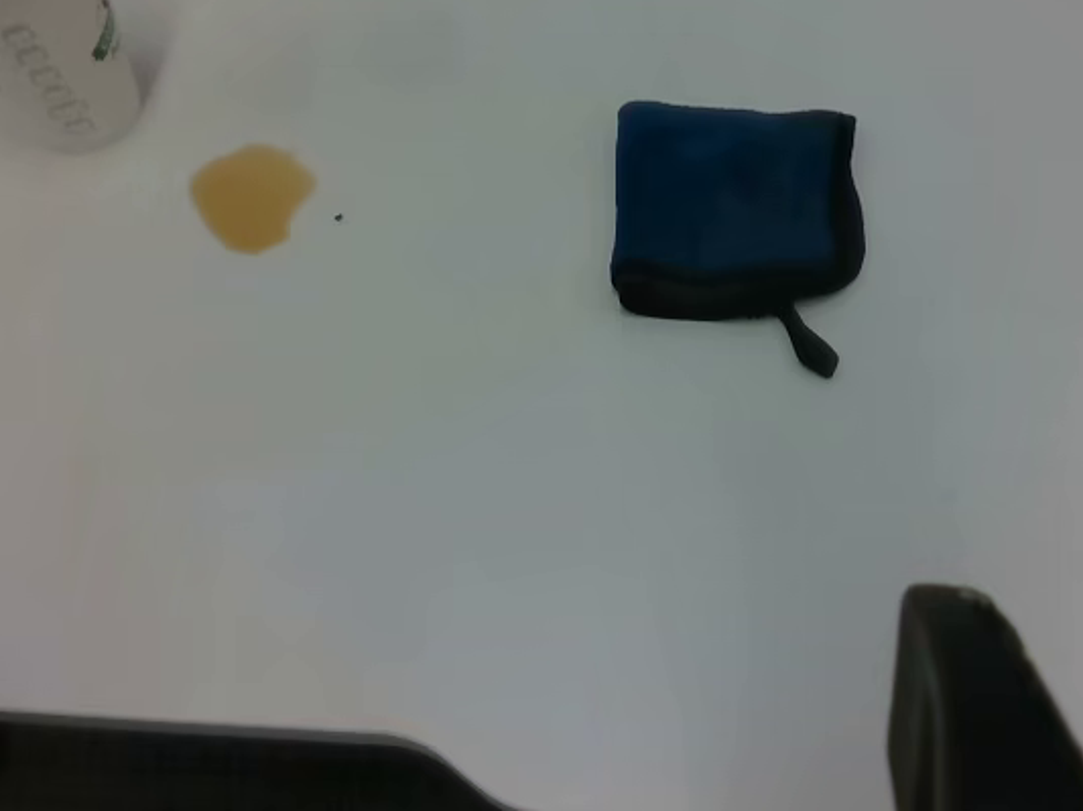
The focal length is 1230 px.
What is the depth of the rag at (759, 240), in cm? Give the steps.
Physical span ≈ 11.4 cm
Edge pixels: (614, 233), (863, 245)
Span in the image = √((863 - 614)² + (245 - 233)²) = 249 px
Depth = focal length × physical span / span in the image = 1230 × 11.4 / 249 = 56.3 cm
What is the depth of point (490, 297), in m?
0.57
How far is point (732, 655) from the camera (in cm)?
47.7
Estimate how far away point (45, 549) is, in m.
0.52
